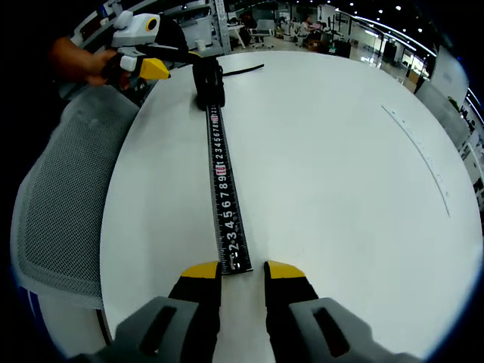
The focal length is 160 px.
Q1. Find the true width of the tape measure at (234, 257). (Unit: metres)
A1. About 0.023 metres.

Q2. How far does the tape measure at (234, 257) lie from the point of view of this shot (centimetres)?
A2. About 12.2 centimetres.

